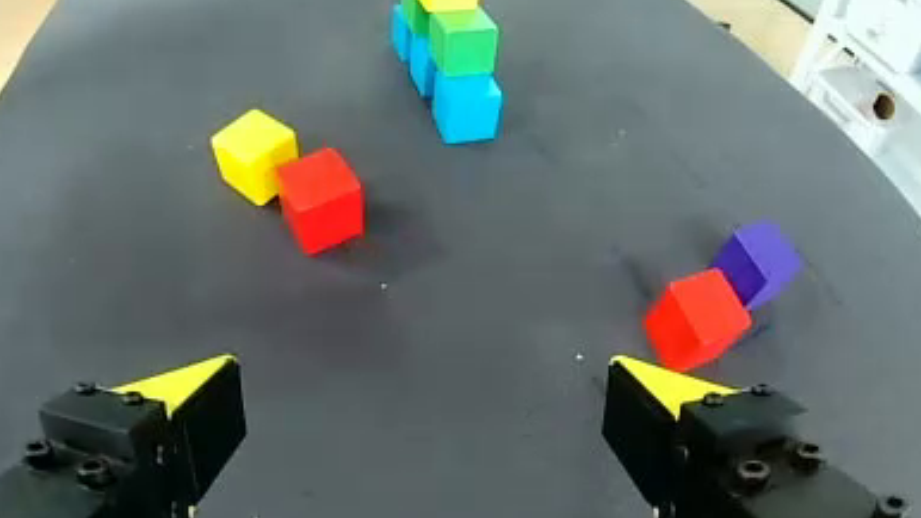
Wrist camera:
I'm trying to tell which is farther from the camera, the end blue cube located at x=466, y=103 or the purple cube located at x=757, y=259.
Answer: end blue cube
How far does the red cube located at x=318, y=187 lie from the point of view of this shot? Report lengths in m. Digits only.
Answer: 0.207
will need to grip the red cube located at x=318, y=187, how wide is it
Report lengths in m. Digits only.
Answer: 0.034
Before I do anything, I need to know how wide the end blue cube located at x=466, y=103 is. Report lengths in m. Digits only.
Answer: 0.036
